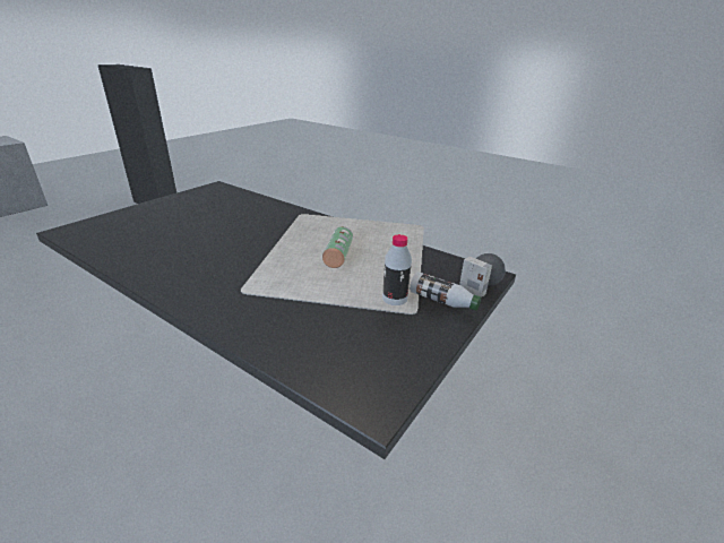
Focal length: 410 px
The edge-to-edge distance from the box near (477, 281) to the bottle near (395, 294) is 5.1 inches.
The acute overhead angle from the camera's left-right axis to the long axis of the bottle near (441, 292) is 32 degrees.
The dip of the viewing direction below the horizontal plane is 30 degrees.
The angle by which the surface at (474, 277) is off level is 90 degrees.
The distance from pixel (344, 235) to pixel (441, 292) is 11.8 inches.
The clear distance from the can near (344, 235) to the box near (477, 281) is 10.5 inches.
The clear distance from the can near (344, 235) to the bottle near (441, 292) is 6.9 inches.
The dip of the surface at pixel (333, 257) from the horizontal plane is 89 degrees.
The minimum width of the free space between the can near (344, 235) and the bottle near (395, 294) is 5.3 inches.
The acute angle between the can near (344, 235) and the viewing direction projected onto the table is 7 degrees.
